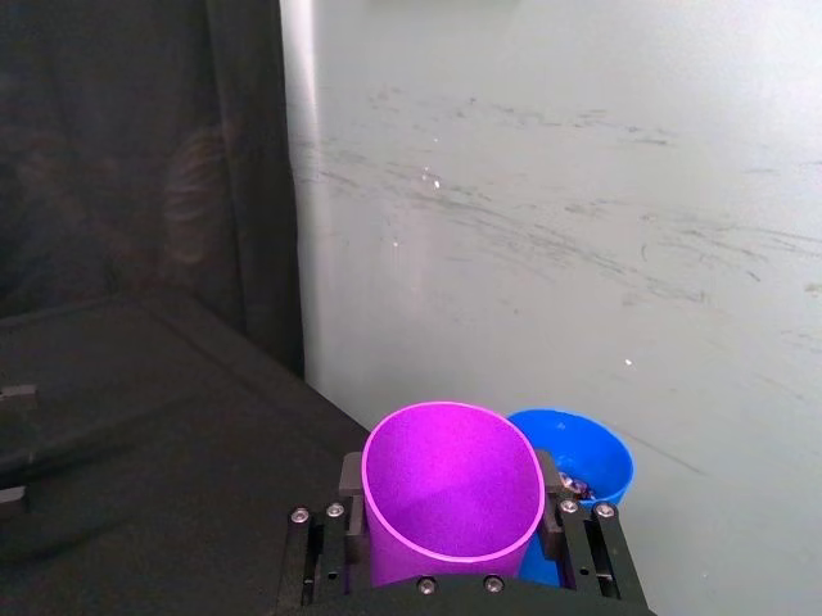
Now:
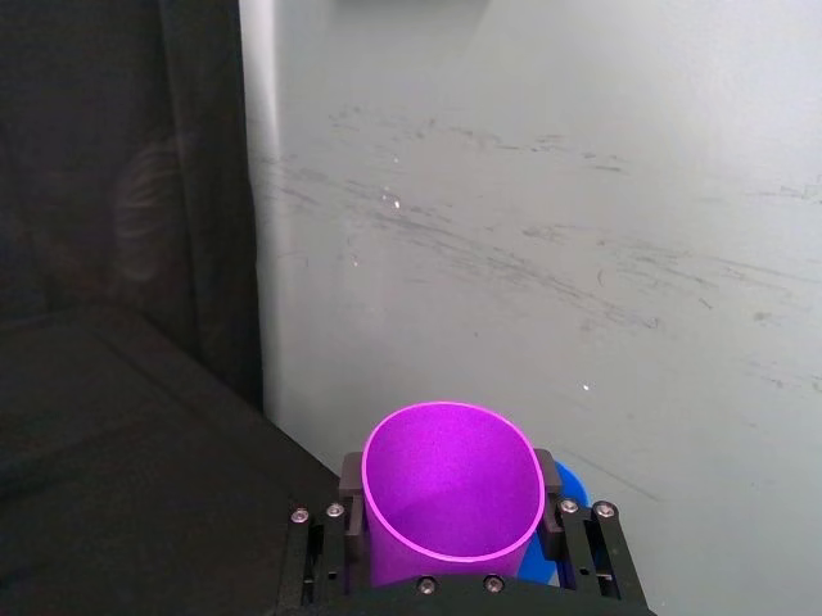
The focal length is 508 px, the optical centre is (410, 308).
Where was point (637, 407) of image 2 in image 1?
[681, 381]
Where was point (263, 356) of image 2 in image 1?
[305, 335]
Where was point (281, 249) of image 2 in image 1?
[321, 231]
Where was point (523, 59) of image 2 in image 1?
[566, 34]
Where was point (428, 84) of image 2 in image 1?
[468, 62]
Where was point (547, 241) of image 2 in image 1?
[590, 217]
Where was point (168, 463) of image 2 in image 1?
[228, 432]
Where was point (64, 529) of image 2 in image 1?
[140, 488]
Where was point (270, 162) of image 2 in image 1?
[309, 145]
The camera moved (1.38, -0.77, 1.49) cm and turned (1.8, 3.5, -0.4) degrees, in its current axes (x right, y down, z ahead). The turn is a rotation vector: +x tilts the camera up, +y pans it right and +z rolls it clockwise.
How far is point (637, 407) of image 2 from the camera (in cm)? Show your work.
In image 1: (681, 381)
Lens distortion: small
Corrected for the turn = (681, 381) rotated by (-1.8, -3.5, 0.4) degrees = (643, 397)
Shift in y = 397 - 407 = -10 px
Pixels from centre = 397 - 308 = 89 px
Depth = (focal length × move down - pixels from centre × move ahead) / shift = (508 × (-0.77) - 89 × 1.49) / (-10) = (-391.16 - 132.61) / (-10) = -523.77 / (-10) = 52.4 cm
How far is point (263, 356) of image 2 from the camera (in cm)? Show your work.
In image 1: (305, 335)
Lens distortion: small
Corrected for the turn = (305, 335) rotated by (-1.8, -3.5, 0.4) degrees = (272, 351)
Shift in x = 272 - 263 = 9 px, too small to triangulate
Depth by eye ≈ 104.9 cm
